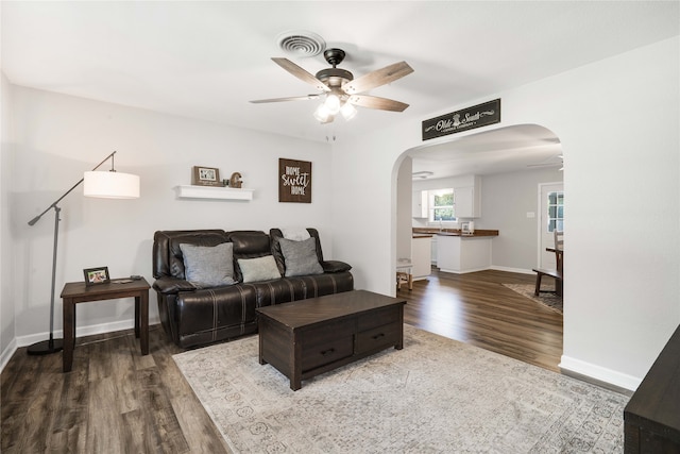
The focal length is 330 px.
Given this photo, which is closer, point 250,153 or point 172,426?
point 172,426

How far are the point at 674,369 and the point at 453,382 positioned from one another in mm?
1509

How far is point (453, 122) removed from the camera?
3465 millimetres

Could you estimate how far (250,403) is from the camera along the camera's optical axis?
214 centimetres

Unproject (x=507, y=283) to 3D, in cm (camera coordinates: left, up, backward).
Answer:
(-308, -104, -610)

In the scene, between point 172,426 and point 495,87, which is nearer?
point 172,426

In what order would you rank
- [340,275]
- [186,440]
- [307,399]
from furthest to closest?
[340,275], [307,399], [186,440]

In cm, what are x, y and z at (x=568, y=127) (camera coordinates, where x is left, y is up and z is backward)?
(-182, 80, -264)

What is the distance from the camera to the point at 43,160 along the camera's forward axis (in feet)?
10.4

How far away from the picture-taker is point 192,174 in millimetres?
3998

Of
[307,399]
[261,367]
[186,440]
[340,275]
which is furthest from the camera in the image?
[340,275]

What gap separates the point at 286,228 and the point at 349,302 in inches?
83.6

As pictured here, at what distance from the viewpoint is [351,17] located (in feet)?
6.48

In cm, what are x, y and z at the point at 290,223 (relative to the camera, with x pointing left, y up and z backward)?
(73, 5, -488)

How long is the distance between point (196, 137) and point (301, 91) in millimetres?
1693

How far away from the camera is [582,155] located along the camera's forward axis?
2.57 metres

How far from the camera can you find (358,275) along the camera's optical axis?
4.72 metres

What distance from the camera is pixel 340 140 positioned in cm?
504

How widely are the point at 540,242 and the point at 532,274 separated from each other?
2.28 ft

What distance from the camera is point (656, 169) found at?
224cm

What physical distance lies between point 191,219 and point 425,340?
9.84 ft

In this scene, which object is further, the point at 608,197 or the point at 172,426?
the point at 608,197

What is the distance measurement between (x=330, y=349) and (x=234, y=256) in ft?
6.01
